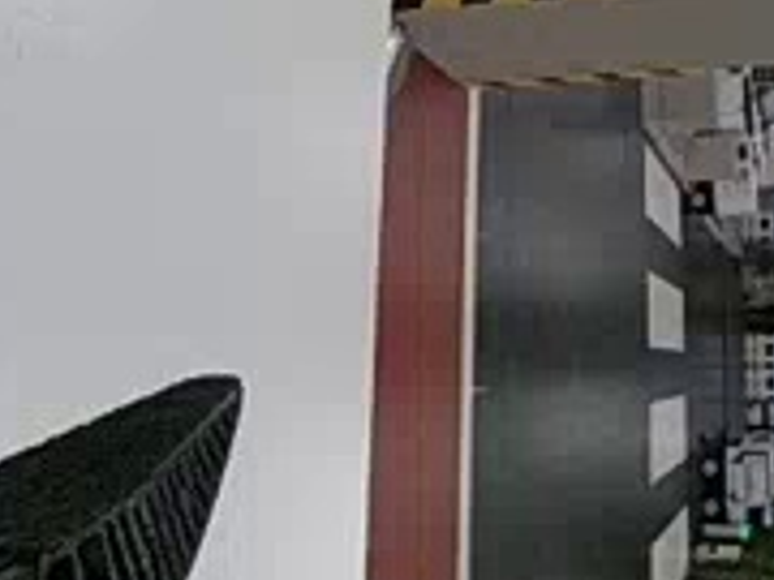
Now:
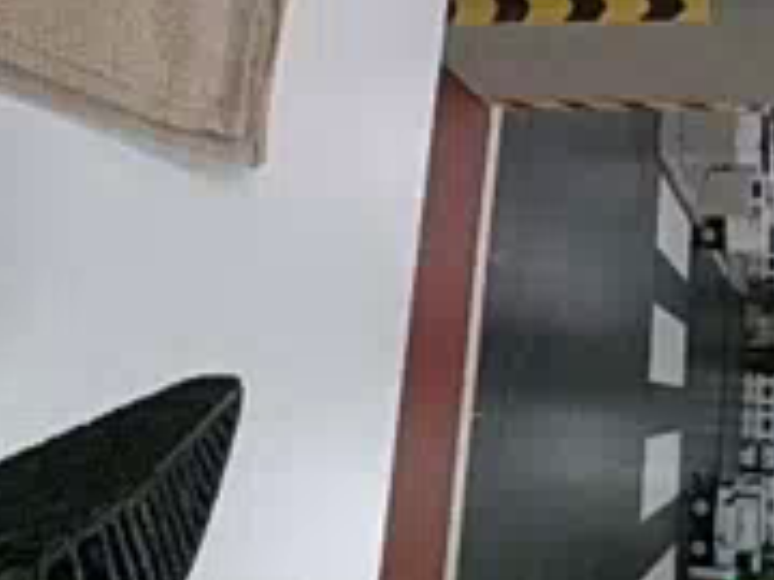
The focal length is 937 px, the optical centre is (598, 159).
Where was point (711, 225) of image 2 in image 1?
[700, 190]
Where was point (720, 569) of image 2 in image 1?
[733, 525]
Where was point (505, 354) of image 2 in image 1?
[500, 332]
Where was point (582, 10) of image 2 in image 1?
out of view
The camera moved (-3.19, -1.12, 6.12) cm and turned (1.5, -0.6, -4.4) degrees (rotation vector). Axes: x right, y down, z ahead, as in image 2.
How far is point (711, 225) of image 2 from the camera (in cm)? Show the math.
Match in image 1: (700, 190)
Lens distortion: small
With the camera's turn undone = (700, 190) rotated by (-1.5, 0.6, 4.4) degrees = (706, 223)
Disparity in x = 706 − 711 = -5 px, too small to triangulate
Depth ≈ 892.6 cm
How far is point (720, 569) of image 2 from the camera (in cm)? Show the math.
Match in image 1: (733, 525)
Lens distortion: small
With the camera's turn undone = (733, 525) rotated by (-1.5, 0.6, 4.4) degrees = (715, 564)
Disparity in x = 715 − 720 = -5 px, too small to triangulate
Depth ≈ 865.5 cm
